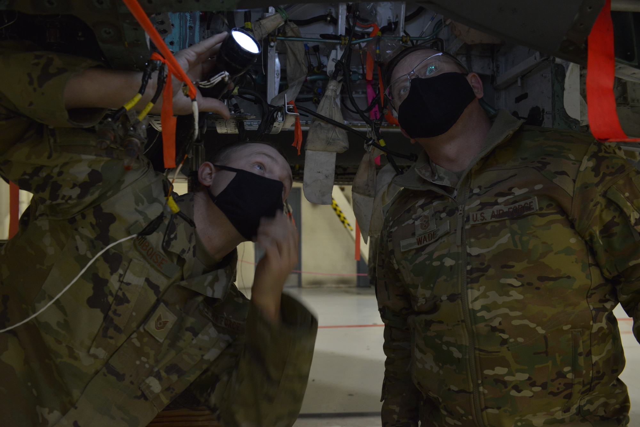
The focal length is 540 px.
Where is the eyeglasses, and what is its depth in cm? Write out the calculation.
Position in the image: (421, 73)
Endpoints: (386, 95), (454, 58)
Apparent size = √((454 − 386)² + (95 − 58)²) = 77 px
Real size ≈ 16.5 cm
Depth = focal length × real size ÷ apparent size = 540 × 16.5 ÷ 77 = 115.7 cm
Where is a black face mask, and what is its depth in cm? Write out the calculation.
Position in the image: (434, 104)
Endpoints: (402, 128), (468, 81)
Apparent size = √((468 − 402)² + (128 − 81)²) = 81 px
Real size ≈ 16.5 cm
Depth = focal length × real size ÷ apparent size = 540 × 16.5 ÷ 81 = 110.0 cm
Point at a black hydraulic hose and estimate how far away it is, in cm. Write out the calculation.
Position in the image: (358, 133)
Endpoints: (295, 105), (414, 160)
Apparent size = √((414 − 295)² + (160 − 105)²) = 131 px
Real size ≈ 35.2 cm
Depth = focal length × real size ÷ apparent size = 540 × 35.2 ÷ 131 = 145.1 cm
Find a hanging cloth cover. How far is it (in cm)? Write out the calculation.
Position in the image: (323, 147)
Endpoints: (315, 202), (334, 80)
Apparent size = √((334 − 315)² + (202 − 80)²) = 123 px
Real size ≈ 33.1 cm
Depth = focal length × real size ÷ apparent size = 540 × 33.1 ÷ 123 = 145.3 cm
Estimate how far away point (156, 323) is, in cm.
95.9
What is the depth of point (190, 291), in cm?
103.0
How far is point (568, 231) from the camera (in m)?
0.980
